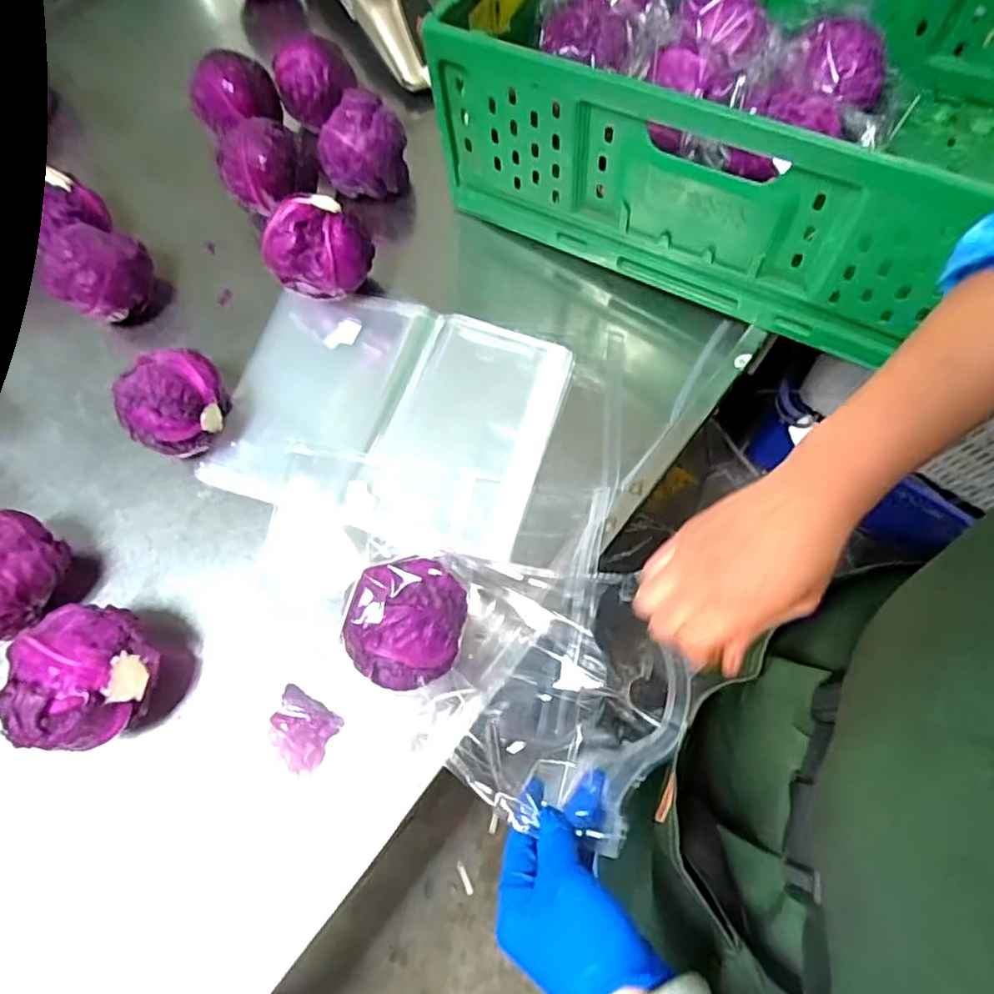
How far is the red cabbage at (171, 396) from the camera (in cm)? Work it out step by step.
Opposite edges: (113, 403), (230, 403)
Physical size ≈ 11.8 cm
Size in the image = 230 − 113 = 117 px
Focal length ≈ 630 px
Depth = focal length × physical size / size in the image = 630 × 11.8 / 117 = 63.5 cm
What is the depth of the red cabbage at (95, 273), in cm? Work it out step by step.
Opposite edges: (36, 273), (155, 273)
Physical size ≈ 13.0 cm
Size in the image = 155 − 36 = 119 px
Depth = focal length × physical size / size in the image = 630 × 13.0 / 119 = 68.8 cm
